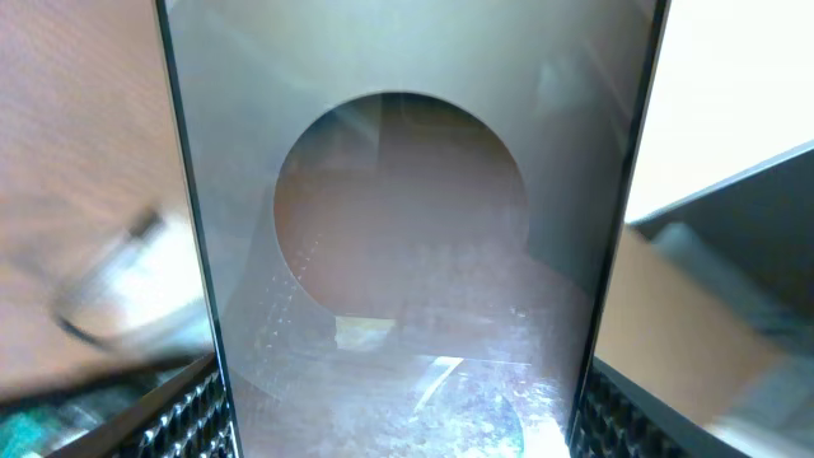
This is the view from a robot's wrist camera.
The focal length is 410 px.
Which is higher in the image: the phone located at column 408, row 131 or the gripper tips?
the phone located at column 408, row 131
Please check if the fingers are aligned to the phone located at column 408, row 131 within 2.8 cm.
no
